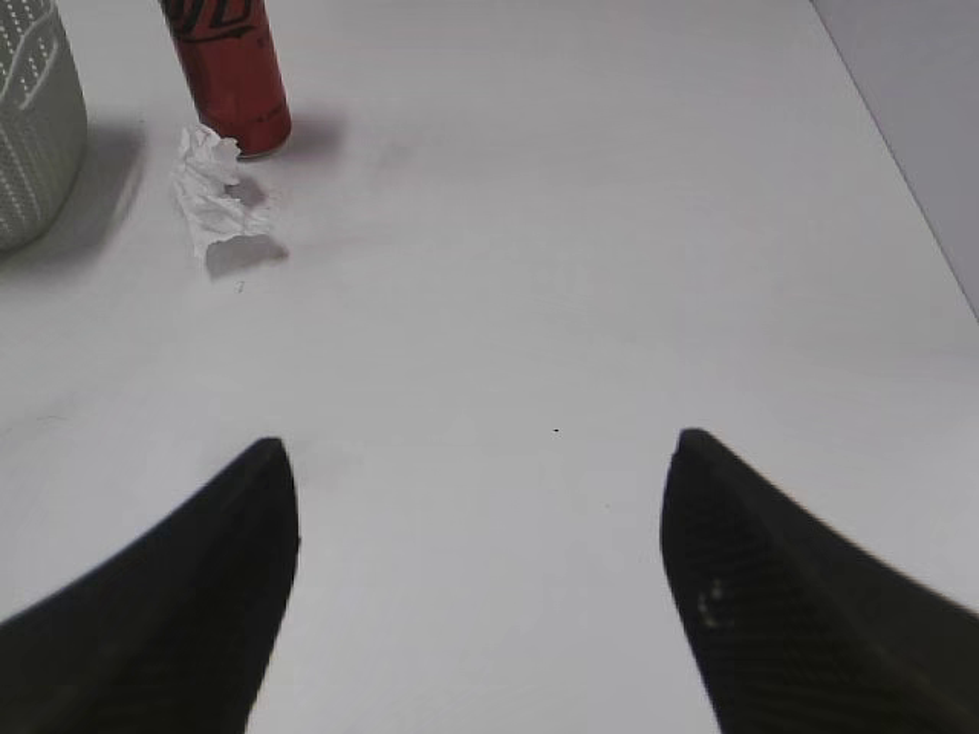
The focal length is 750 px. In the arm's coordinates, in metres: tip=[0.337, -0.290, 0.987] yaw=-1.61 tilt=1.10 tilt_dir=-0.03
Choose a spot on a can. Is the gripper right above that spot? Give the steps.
Can: pixel (231, 69)
Where the gripper would land: below the picture
Error right in the picture: about -0.155 m
Error up in the picture: about 0.380 m
Picture right, in the arm's axes = (cos(yaw), sin(yaw)) = (cos(-1.61), sin(-1.61)) = (-0.039, -0.999)
Picture up, in the arm's axes = (-sin(yaw), cos(yaw)) = (0.999, -0.039)
Move = error right * picture right + error up * picture up = -0.155 * (-0.039, -0.999) + 0.380 * (0.999, -0.039) = (0.386, 0.140) m
Goal = tip + move = (0.337, -0.290) + (0.386, 0.140) = (0.723, -0.150) m
Distance to move = sqrt(0.386^2 + 0.140^2) = 0.411 m
Lined up (within 0.02 m)? 0.411 >= 0.02, so no
